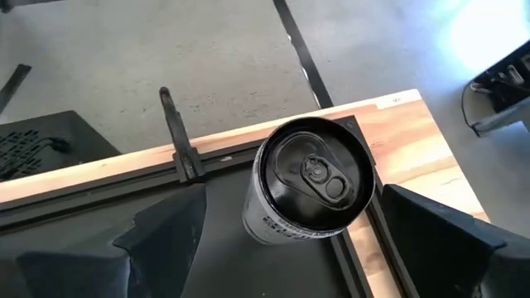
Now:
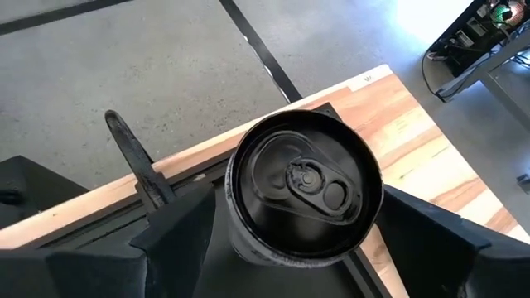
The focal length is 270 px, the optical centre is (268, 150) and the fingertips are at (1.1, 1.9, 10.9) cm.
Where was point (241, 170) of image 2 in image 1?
[268, 155]
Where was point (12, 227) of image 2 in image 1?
[62, 170]
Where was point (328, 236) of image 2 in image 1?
[323, 216]
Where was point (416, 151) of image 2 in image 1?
[427, 176]
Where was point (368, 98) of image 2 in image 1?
[392, 118]
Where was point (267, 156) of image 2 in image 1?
[289, 149]
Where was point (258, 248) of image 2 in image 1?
[270, 214]
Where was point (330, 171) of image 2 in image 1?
[335, 169]
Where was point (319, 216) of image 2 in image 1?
[320, 200]
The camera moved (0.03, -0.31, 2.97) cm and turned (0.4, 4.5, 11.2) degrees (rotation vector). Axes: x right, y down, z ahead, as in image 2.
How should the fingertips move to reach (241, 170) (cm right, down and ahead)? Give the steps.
In image 1: (268, 155)
Lens distortion: small
Without the rotation = (268, 155) rotated by (-0.4, -4.5, -11.2) degrees = (248, 159)
Shift in y = 159 − 170 = -11 px
Pixels from centre = 159 − 150 = 9 px
Depth = (focal length × move down − pixels from centre × move ahead) ÷ shift = (270 × (-0.31) − 9 × 2.97) ÷ (-11) = (-83.7 − 26.73) ÷ (-11) = -110.43 ÷ (-11) = 10.0 cm
Right of the camera = (x − centre x) × depth ÷ focal length = (241 − 268) × 10.0 ÷ 270 = -1.0 cm
Down from the camera = (y − centre y) × depth ÷ focal length = (170 − 150) × 10.0 ÷ 270 = 0.7 cm
Offset = (right, down, depth) − fingertips = (-1.0, 0.7, 10.0) − (1.1, 1.9, 10.9) = (-2.1, -1.2, -0.9) cm
Between the fingers? maybe
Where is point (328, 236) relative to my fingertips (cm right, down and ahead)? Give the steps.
In image 1: (323, 216)
Lens distortion: small
Without the rotation = (323, 216) rotated by (-0.4, -4.5, -11.2) degrees = (313, 207)
Shift in y = 207 − 236 = -29 px
Pixels from centre = 207 − 150 = 57 px
Depth = (focal length × move down − pixels from centre × move ahead) ÷ shift = (270 × (-0.31) − 57 × 2.97) ÷ (-29) = (-83.7 − 169.29) ÷ (-29) = -252.99 ÷ (-29) = 8.7 cm
Right of the camera = (x − centre x) × depth ÷ focal length = (328 − 268) × 8.7 ÷ 270 = 1.9 cm
Down from the camera = (y − centre y) × depth ÷ focal length = (236 − 150) × 8.7 ÷ 270 = 2.8 cm
Offset = (right, down, depth) − fingertips = (1.9, 2.8, 8.7) − (1.1, 1.9, 10.9) = (0.8, 0.9, -2.2) cm
Between the fingers? yes
